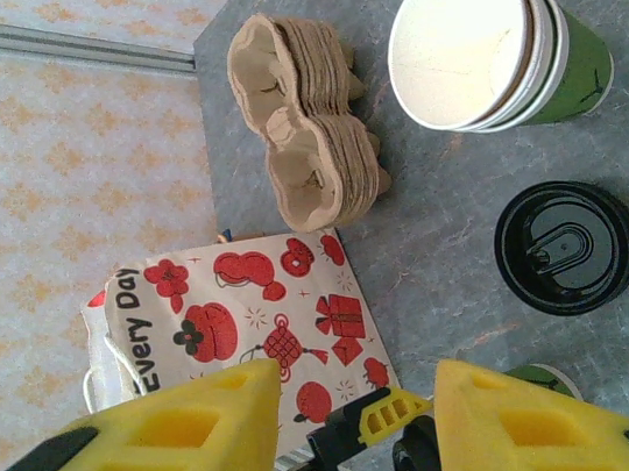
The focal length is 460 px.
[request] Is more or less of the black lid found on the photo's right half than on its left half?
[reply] more
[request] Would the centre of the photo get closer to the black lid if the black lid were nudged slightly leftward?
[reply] yes
